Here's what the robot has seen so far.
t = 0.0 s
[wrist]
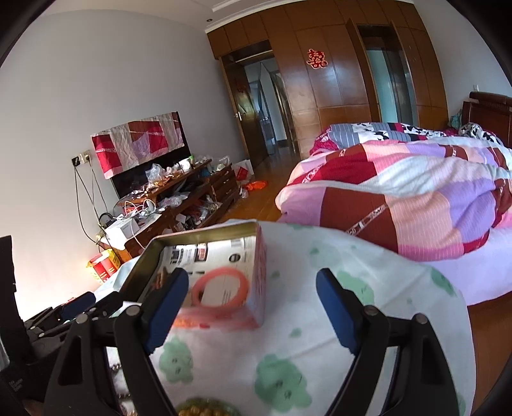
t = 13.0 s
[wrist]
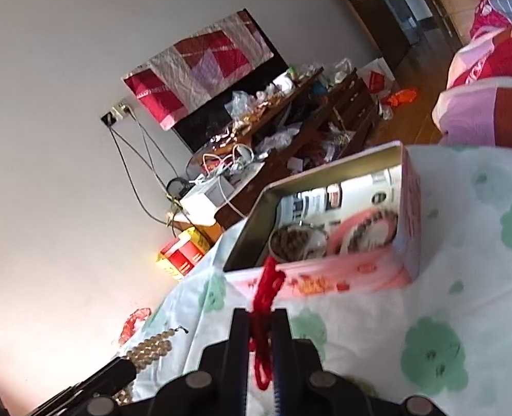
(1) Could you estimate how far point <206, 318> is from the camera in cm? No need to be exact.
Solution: 37
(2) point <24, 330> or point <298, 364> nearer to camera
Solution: point <298, 364>
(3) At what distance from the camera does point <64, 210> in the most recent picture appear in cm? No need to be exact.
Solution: 135
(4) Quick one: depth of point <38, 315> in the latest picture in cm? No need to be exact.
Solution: 125
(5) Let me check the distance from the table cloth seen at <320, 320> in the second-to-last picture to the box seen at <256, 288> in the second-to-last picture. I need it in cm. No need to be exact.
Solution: 8
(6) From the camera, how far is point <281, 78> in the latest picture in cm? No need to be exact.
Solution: 157
